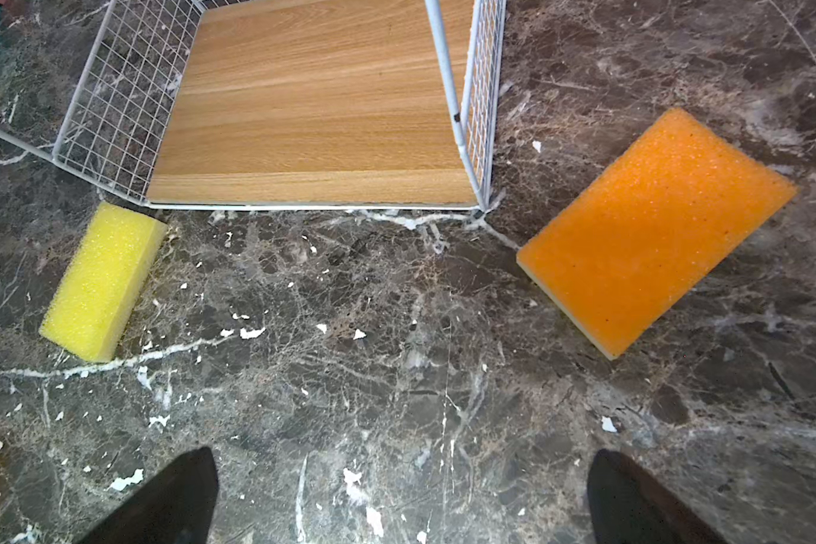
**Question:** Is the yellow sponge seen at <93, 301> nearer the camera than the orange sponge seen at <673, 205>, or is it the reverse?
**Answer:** The orange sponge.

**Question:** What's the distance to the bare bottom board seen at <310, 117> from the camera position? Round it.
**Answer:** 12 inches.

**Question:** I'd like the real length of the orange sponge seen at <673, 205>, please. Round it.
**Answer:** 5 inches.

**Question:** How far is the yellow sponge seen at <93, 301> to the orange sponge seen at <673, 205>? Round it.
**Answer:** 16 inches.

